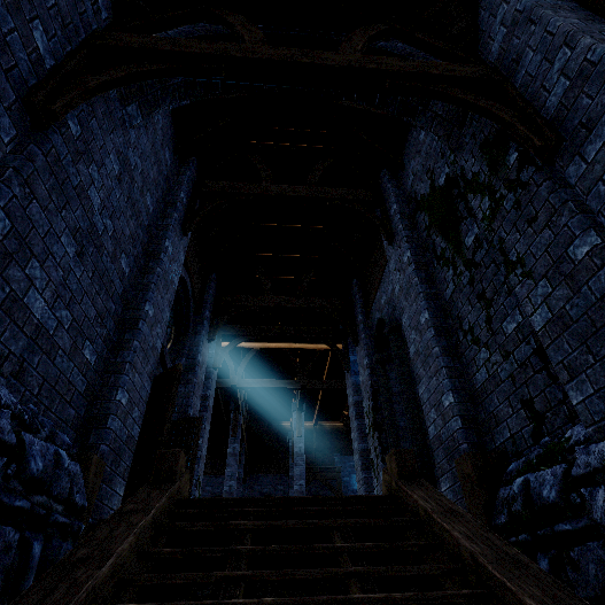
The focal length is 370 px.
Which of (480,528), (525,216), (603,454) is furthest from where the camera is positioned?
(525,216)

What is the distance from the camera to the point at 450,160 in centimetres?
535

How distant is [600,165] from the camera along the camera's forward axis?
2803 millimetres

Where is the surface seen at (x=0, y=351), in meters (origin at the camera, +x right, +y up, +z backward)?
(-2.18, -0.36, -2.70)

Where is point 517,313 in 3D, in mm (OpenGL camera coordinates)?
(2459, -139, -4144)

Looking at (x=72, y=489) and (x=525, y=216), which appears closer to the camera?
(x=72, y=489)

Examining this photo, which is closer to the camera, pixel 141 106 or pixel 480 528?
pixel 480 528

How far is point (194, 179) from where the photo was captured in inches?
340

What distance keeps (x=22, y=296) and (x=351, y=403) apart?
32.7 ft

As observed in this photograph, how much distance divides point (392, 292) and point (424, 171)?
2.84m

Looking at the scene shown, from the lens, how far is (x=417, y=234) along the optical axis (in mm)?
7315

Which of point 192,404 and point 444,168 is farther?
point 192,404

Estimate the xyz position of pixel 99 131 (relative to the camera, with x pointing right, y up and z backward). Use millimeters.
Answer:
(-2208, 1854, -4120)

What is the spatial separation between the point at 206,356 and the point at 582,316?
9168 mm

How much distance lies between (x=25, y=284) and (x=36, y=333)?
0.80 meters

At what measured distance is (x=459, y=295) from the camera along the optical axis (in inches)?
216

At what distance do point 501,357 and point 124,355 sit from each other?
16.2 feet

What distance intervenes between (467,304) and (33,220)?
5.11 m

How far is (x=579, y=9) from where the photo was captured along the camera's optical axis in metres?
3.73

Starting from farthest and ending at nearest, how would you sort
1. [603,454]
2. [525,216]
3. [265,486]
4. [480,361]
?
[265,486] → [480,361] → [525,216] → [603,454]

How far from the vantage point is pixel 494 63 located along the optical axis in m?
4.34

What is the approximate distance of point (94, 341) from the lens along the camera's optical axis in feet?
15.3

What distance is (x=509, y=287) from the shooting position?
431cm
